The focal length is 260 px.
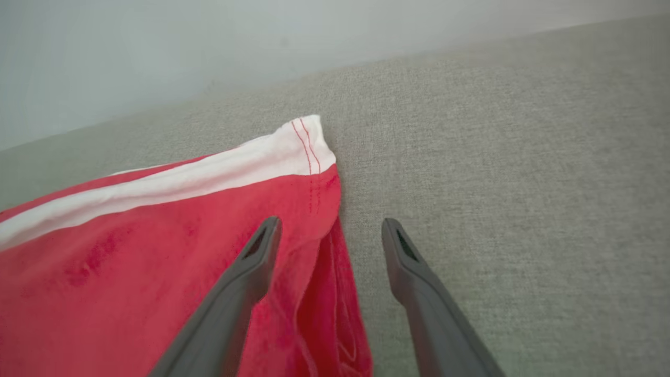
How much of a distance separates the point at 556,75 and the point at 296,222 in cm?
18.2

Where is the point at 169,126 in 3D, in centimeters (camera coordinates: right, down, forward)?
(-15.0, -5.6, 23.2)

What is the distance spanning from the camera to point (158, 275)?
13.0 centimetres

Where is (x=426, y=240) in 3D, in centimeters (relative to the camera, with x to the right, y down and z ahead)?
(4.2, 2.4, 11.6)

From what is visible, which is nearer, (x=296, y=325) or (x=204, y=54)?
(x=296, y=325)

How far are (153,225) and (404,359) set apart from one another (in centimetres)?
14.7

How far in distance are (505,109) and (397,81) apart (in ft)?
0.24

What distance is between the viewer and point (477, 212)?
118mm

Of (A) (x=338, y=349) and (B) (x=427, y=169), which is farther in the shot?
(B) (x=427, y=169)

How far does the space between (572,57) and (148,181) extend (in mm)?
287

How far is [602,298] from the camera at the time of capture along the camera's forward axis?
0.299 ft

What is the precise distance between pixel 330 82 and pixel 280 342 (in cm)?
18.2

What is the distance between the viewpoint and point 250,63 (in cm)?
47.9

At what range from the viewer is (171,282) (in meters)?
0.13

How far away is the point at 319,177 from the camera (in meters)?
0.14

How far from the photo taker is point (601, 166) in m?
0.12

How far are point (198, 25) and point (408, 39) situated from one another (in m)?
0.35

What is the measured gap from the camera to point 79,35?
43.1cm

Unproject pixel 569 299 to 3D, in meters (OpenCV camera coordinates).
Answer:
(0.089, 0.042, 0.093)

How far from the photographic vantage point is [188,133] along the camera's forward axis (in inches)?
8.42

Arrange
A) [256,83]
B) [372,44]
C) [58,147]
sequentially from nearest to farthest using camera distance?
[58,147] → [372,44] → [256,83]

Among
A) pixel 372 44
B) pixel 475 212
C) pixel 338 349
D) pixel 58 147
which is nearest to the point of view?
pixel 338 349

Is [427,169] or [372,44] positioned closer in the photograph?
[427,169]
